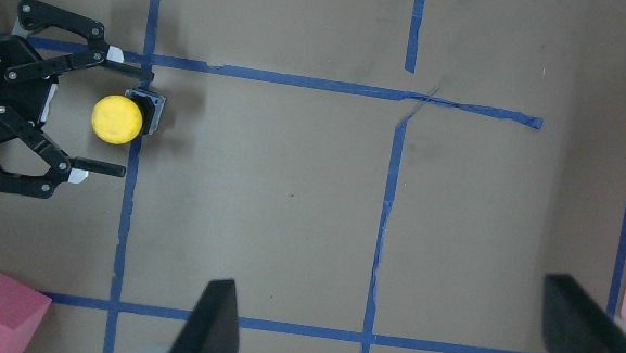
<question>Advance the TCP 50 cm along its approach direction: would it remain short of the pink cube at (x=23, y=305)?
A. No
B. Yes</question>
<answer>A</answer>
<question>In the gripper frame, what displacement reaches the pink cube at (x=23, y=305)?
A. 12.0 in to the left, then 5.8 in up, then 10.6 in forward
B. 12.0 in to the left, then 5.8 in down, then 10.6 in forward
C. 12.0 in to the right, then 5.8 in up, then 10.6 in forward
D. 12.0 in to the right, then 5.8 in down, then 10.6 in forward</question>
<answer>B</answer>
